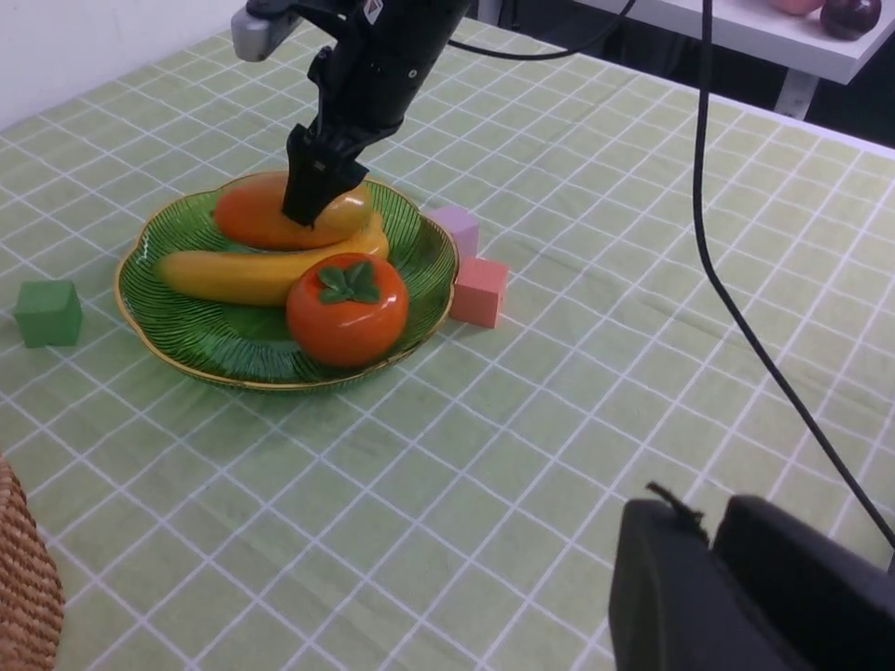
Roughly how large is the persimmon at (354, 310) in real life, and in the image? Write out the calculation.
Actual size ≈ 8.8 cm
Opposite edges: (285, 310), (407, 310)
Size in the image = 407 - 285 = 122 px
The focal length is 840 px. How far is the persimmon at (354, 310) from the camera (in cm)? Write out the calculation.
Depth = focal length × actual size / size in the image = 840 × 8.8 / 122 = 60.6 cm
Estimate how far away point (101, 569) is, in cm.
49.8
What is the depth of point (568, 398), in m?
0.61
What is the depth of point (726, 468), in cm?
56.3
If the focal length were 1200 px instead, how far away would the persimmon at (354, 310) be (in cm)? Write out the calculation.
Depth = focal length × actual size / size in the image = 1200 × 8.8 / 122 = 86.6 cm
